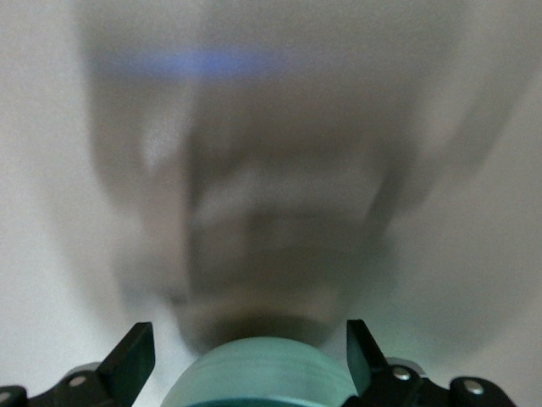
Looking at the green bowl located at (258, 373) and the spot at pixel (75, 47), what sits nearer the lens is the spot at pixel (75, 47).
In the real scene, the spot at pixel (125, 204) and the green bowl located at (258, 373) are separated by 93 mm, point to point.
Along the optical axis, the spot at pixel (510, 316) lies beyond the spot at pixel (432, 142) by 83 mm.
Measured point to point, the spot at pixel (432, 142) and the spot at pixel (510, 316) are 160 mm apart.
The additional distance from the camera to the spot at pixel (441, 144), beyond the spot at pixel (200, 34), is 30 mm.
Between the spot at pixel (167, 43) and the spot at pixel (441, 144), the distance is 110 mm.
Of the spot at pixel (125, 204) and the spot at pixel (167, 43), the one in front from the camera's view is the spot at pixel (167, 43).
